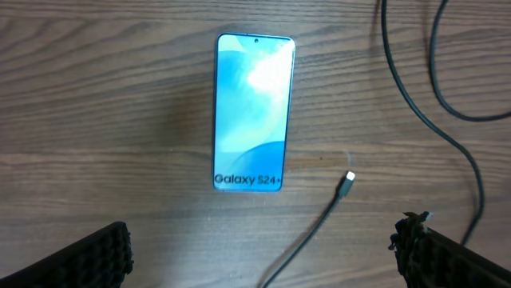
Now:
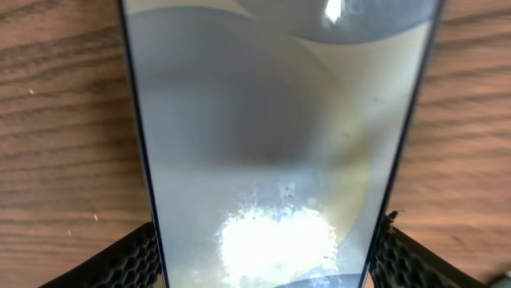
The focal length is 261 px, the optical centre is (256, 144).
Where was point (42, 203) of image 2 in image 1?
[150, 142]
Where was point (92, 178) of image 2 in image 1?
[177, 128]
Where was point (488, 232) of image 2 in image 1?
[330, 153]
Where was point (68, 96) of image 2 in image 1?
[180, 94]
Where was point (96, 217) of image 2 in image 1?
[171, 149]
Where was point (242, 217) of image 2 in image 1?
[238, 130]
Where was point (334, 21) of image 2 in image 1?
[261, 72]
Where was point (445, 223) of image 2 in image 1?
[314, 149]
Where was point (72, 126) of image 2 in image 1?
[177, 106]
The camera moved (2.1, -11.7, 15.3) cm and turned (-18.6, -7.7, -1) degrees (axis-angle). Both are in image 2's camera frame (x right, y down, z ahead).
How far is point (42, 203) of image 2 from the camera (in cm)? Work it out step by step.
Same point in image 1: (150, 142)
Lens distortion: small
With the camera's turn undone = (150, 142) rotated by (18.6, 7.7, 1) degrees = (185, 54)
Disparity in y = 54 - 203 = -149 px
Pixels from centre = 54 - 144 = -90 px
Depth = (focal length × move down - pixels from centre × move ahead) / disparity = (261 × (-11.7) - (-90) × 15.3) / (-149) = (-3053.7 - (-1377)) / (-149) = -1676.7 / (-149) = 11.3 cm
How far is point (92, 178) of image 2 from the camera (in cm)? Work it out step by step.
Same point in image 1: (177, 128)
Lens distortion: small
With the camera's turn undone = (177, 128) rotated by (18.6, 7.7, 1) degrees = (211, 39)
Disparity in y = 39 - 178 = -139 px
Pixels from centre = 39 - 144 = -105 px
Depth = (focal length × move down - pixels from centre × move ahead) / disparity = (261 × (-11.7) - (-105) × 15.3) / (-139) = (-3053.7 - (-1606.5)) / (-139) = -1447.2 / (-139) = 10.4 cm
